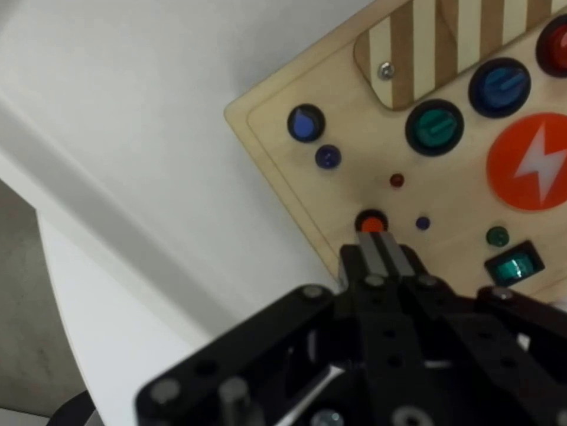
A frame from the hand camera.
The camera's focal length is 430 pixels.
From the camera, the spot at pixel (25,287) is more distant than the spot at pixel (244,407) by 109.2 cm.
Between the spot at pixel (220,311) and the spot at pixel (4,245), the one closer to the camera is the spot at pixel (220,311).
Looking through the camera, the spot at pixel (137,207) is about 23.5 cm away.
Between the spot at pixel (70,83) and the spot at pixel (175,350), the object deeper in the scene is the spot at pixel (175,350).
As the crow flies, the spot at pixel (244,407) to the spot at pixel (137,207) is 17.0 cm.
